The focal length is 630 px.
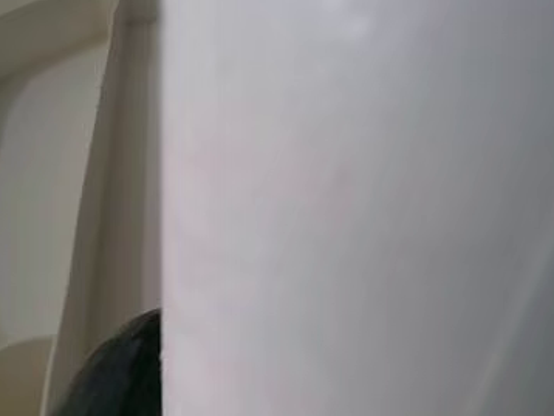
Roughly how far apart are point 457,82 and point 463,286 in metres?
0.018

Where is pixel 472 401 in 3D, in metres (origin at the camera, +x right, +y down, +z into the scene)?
(0.019, 0.019, 0.060)

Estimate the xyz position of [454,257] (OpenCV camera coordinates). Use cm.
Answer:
(1.6, 0.4, 5.7)

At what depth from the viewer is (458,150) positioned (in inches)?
2.14

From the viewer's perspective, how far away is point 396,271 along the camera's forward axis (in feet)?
0.190

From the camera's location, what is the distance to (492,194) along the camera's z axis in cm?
5.5

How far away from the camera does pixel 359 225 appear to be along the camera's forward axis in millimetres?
58

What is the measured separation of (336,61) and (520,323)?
0.095ft

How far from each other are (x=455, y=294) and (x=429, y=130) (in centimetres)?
1.5

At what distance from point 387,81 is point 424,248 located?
15 millimetres

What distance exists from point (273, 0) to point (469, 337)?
0.035 m

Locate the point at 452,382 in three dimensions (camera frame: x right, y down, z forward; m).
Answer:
(0.017, 0.017, 0.059)

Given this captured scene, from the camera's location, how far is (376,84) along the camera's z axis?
5.5 centimetres

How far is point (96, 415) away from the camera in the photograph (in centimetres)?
6.1

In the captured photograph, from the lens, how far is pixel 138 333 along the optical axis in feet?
0.236

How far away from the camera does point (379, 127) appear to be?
5.6cm

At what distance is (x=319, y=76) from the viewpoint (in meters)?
0.055
